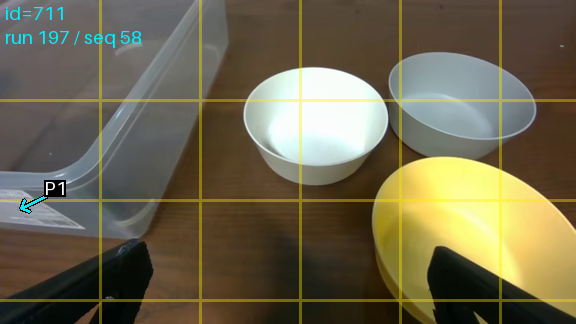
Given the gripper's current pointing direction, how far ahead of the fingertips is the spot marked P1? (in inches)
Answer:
roughly 3.3 in
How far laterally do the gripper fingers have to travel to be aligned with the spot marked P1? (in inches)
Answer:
left 6.7 in
